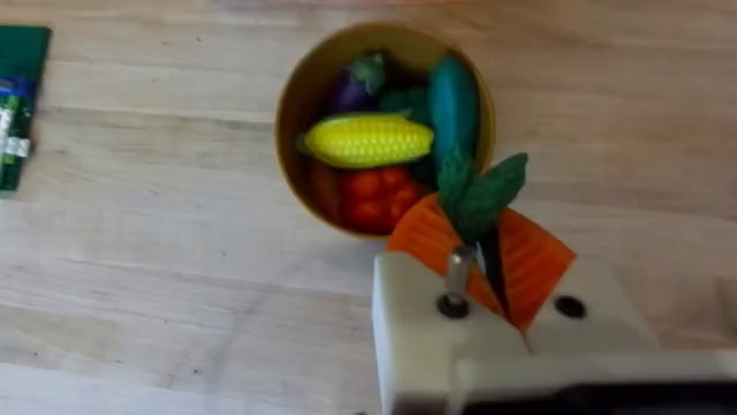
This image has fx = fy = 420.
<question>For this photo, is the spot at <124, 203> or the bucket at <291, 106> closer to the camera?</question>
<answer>bucket at <291, 106></answer>
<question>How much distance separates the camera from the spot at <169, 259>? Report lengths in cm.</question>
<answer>36.4</answer>
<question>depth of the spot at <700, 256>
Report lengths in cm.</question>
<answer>32.8</answer>
